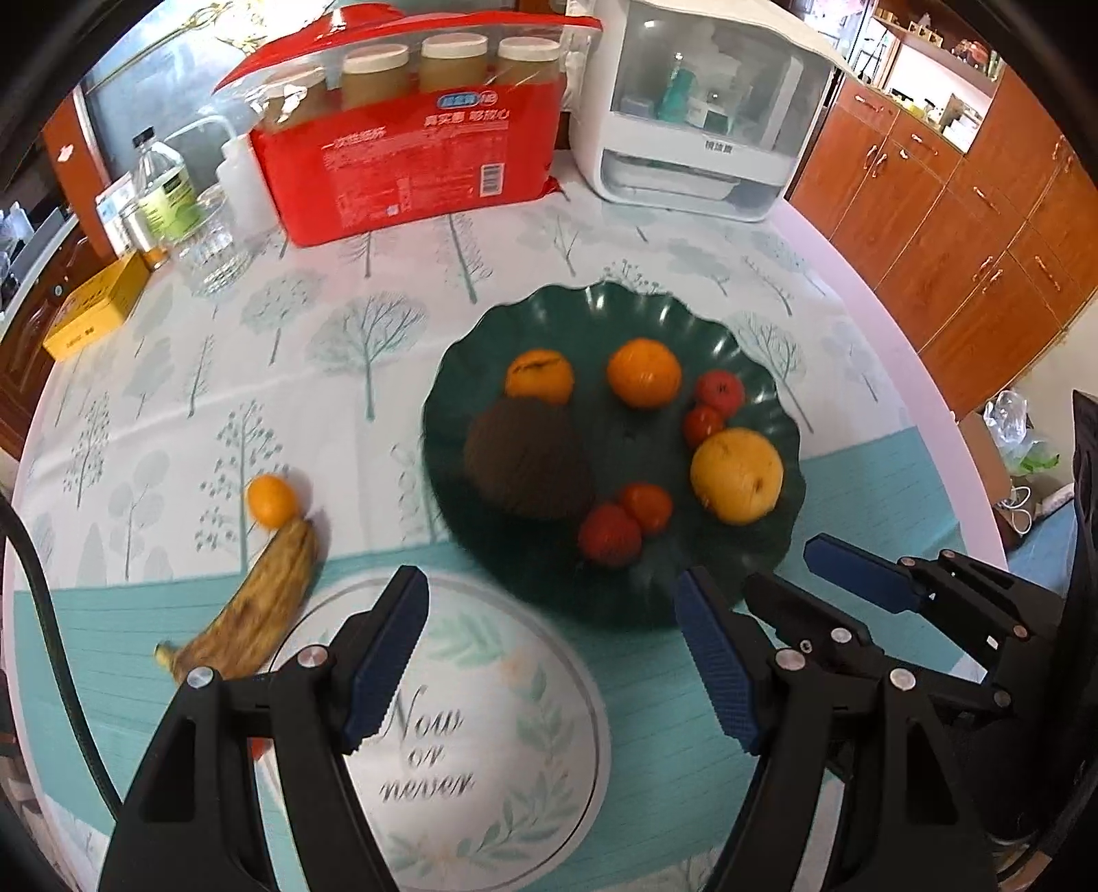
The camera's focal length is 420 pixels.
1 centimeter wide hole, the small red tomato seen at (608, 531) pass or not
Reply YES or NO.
NO
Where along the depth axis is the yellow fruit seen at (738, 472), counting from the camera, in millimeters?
208 millimeters
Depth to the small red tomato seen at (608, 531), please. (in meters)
0.205 meters
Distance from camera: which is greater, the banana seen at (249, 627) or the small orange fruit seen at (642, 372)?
the small orange fruit
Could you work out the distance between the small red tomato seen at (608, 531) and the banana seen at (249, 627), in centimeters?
19.5 centimeters
